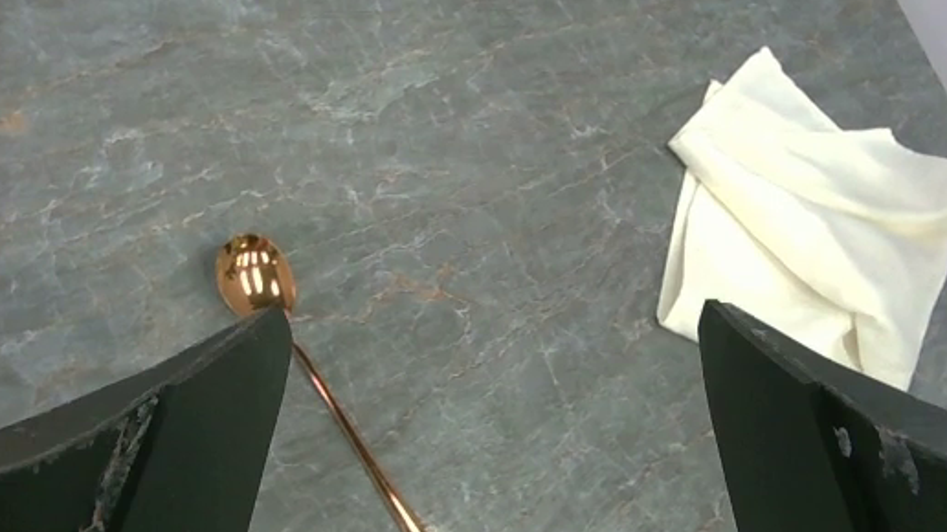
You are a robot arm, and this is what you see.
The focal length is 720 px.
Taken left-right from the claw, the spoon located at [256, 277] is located 0.130 meters to the left.
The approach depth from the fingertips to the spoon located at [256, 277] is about 0.148 meters.
